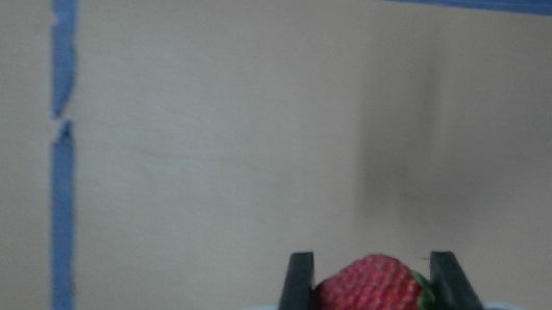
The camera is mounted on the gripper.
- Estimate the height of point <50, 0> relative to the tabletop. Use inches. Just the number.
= 0.0
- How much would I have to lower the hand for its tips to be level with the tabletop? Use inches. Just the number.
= 1.5
